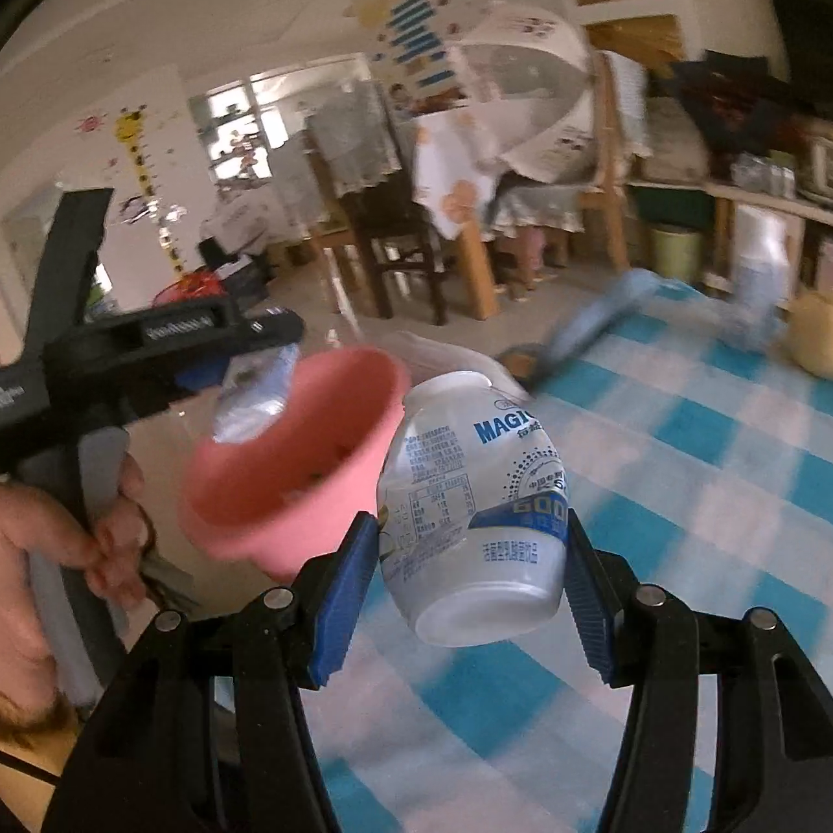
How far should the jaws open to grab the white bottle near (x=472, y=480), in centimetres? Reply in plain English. Measured across, the white bottle near (x=472, y=480) comes to 5.5 cm.
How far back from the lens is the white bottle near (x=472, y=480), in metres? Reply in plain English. In camera coordinates, the white bottle near (x=472, y=480) has a depth of 0.115 m.
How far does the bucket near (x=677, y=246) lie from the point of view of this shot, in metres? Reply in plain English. The distance from the camera to the bucket near (x=677, y=246) is 1.197 m.
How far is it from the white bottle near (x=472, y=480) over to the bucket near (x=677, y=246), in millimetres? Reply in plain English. In the real scene, the white bottle near (x=472, y=480) and the bucket near (x=677, y=246) are separated by 1461 mm, point to point.
